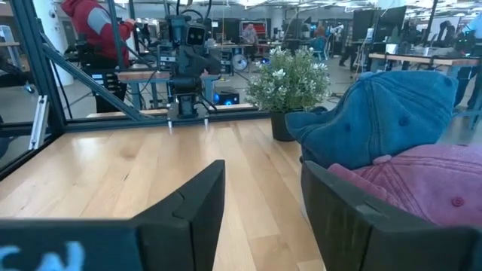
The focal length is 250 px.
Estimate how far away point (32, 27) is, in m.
0.60
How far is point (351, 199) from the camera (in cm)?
7.0
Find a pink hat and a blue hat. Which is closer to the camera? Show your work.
Pink hat: at (425, 180), depth ≈ 21.2 cm
Blue hat: at (390, 116), depth ≈ 25.0 cm
Depths: 21.2 < 25.0
Closer: pink hat
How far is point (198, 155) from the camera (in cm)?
55.8
